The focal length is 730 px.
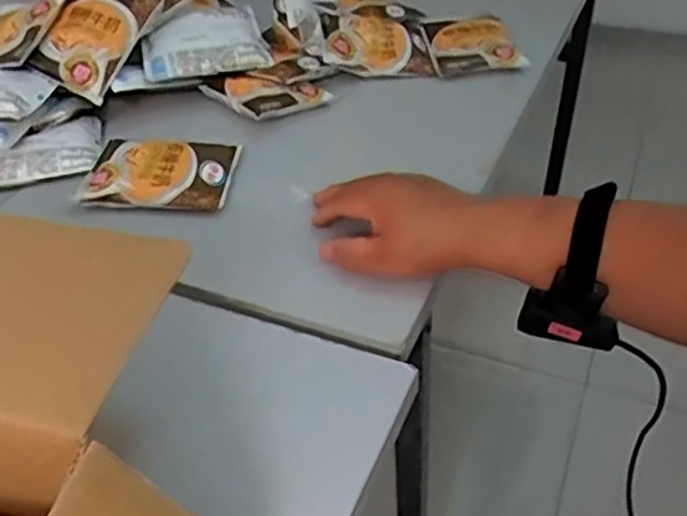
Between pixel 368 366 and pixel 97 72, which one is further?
pixel 97 72

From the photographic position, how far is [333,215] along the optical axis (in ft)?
1.925

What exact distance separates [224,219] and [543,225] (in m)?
0.271

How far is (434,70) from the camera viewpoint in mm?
832

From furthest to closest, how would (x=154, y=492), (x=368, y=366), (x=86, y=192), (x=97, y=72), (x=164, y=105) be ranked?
(x=164, y=105) > (x=97, y=72) > (x=86, y=192) > (x=368, y=366) > (x=154, y=492)

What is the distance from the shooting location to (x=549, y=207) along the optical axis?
0.494m

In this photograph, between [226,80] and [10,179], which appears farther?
[226,80]

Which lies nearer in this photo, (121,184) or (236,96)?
(121,184)

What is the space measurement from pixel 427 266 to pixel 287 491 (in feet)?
0.628

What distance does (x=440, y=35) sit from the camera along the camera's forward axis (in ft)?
2.875

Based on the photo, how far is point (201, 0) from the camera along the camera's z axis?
95.7cm

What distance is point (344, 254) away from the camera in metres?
0.576

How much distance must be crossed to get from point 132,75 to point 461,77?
1.172ft

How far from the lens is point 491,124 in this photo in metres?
0.846

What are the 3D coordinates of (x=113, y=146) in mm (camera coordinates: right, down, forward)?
(-223, -108, 709)

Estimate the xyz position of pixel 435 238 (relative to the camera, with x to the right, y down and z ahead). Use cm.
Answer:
(6.7, -1.4, 52.9)

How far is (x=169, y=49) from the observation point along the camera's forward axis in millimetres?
767

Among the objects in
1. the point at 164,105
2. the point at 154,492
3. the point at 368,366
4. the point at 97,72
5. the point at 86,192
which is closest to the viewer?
the point at 154,492

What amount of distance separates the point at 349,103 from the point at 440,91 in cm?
10.7

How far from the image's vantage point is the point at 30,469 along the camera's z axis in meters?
0.368

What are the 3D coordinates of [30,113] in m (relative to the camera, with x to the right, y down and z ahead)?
(-0.298, -0.137, 0.697)

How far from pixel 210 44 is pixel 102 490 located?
0.553 metres

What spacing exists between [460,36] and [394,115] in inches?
5.32
